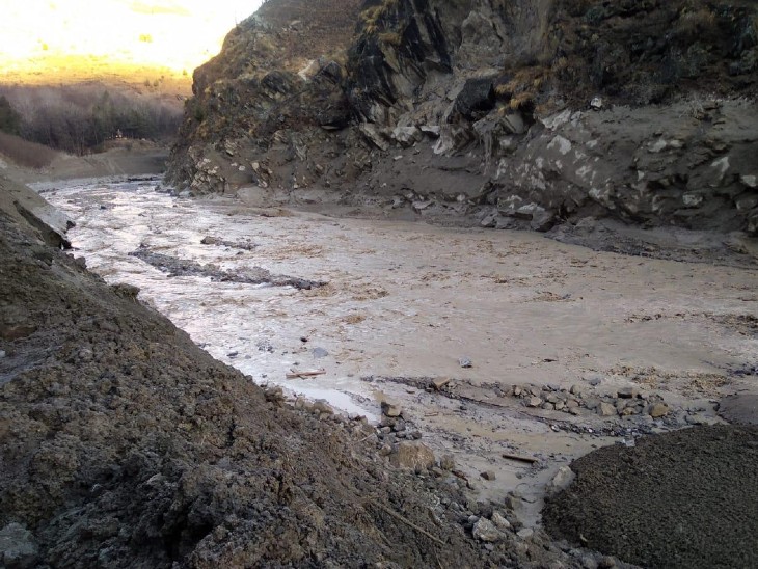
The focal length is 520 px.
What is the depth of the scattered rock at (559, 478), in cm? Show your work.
Edge pixels: (571, 468), (548, 494)
Actual size ~ 24.3 cm
Size in pixels = sqrt((571 - 548)**2 + (494 - 468)**2) = 35 px
Depth = focal length * actual size / size in pixels = 520 * 24.3 / 35 = 361.0 cm
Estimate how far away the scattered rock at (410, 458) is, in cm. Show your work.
Edge pixels: (391, 451), (435, 461)
Actual size ~ 34.3 cm
Size in pixels = sqrt((435 - 391)**2 + (461 - 451)**2) = 45 px
Depth = focal length * actual size / size in pixels = 520 * 34.3 / 45 = 396.4 cm
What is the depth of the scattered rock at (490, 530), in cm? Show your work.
Edge pixels: (472, 533), (504, 533)
Actual size ~ 18.8 cm
Size in pixels = 504 - 472 = 32 px
Depth = focal length * actual size / size in pixels = 520 * 18.8 / 32 = 305.5 cm
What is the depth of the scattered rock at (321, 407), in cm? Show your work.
Edge pixels: (312, 407), (333, 410)
Actual size ~ 19.6 cm
Size in pixels = sqrt((333 - 312)**2 + (410 - 407)**2) = 21 px
Depth = focal length * actual size / size in pixels = 520 * 19.6 / 21 = 485.3 cm
